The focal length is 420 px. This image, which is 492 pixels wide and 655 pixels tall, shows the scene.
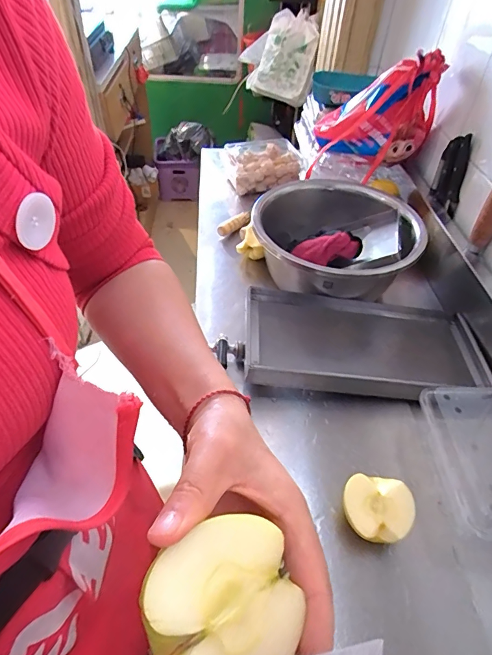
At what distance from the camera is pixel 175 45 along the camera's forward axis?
242.2 cm

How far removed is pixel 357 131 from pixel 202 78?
1860 millimetres

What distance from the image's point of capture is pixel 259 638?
170 mm

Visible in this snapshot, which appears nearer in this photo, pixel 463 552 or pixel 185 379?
pixel 185 379

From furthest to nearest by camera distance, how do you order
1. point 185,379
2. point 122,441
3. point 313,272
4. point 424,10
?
point 424,10, point 313,272, point 185,379, point 122,441

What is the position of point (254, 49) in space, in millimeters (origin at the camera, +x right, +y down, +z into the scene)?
(39, -1349, 2026)

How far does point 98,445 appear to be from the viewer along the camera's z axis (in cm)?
22.4

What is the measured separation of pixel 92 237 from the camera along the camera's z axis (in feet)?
0.998

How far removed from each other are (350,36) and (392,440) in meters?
1.065

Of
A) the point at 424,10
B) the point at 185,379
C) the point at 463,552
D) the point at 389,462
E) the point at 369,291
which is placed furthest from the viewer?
the point at 424,10

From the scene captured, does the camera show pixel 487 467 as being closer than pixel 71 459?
No

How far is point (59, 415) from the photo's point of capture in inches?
8.59

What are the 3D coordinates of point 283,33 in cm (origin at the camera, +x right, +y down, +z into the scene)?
(16.3, -126.5, 179.5)

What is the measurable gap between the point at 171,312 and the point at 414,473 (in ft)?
1.220

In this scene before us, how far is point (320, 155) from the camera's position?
86.2cm

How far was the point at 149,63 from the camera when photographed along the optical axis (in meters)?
2.342

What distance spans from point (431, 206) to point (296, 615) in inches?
30.74

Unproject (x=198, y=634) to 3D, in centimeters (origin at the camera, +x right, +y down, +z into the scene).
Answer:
(-1.8, 11.9, 16.2)

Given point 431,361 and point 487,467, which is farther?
point 431,361

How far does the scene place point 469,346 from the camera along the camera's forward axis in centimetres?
62.7

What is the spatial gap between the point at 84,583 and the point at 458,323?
0.609 metres

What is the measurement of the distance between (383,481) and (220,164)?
0.859 metres

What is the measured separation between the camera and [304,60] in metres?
1.815
